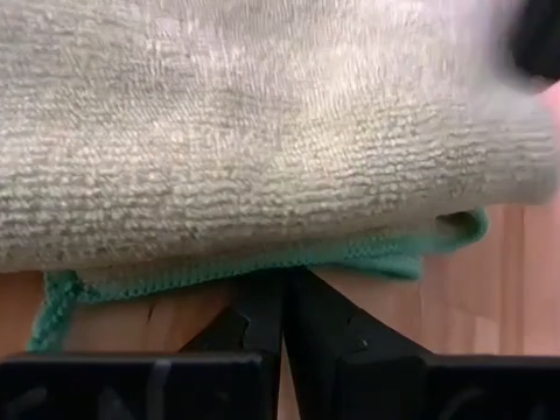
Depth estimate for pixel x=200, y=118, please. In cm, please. 9.9 cm
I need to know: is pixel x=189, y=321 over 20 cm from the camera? No
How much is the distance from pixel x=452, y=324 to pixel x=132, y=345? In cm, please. 10.0 cm
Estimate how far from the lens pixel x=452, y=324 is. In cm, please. 12.8 cm
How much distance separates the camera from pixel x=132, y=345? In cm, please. 9.4 cm
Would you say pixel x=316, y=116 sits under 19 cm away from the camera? Yes
